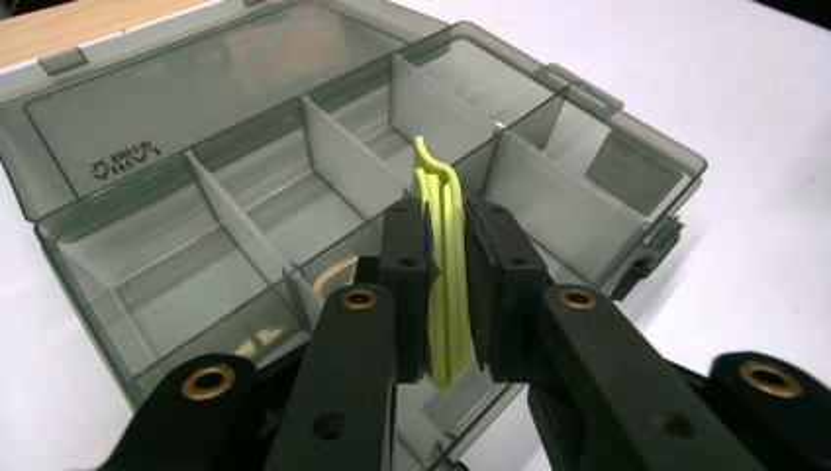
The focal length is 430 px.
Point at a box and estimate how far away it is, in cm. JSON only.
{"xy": [206, 144], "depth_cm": 15.2}
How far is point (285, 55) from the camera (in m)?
0.247
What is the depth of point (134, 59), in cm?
23.6
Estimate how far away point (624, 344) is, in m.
0.061
